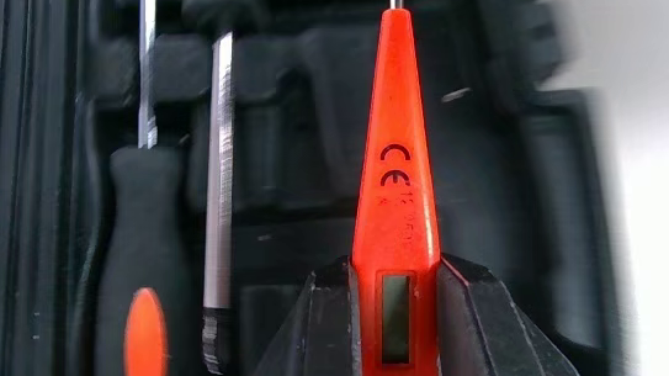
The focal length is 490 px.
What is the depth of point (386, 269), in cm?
9.1
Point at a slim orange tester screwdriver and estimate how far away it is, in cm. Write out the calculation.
Pixel: (394, 247)
Edges: (354, 239), (439, 239)
Apparent span = 439 - 354 = 85 px
Physical span ~ 1.6 cm
Distance from the camera = focal length * physical span / apparent span = 490 * 1.6 / 85 = 9.2 cm
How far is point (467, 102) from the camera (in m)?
0.15
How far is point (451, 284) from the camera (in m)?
0.08
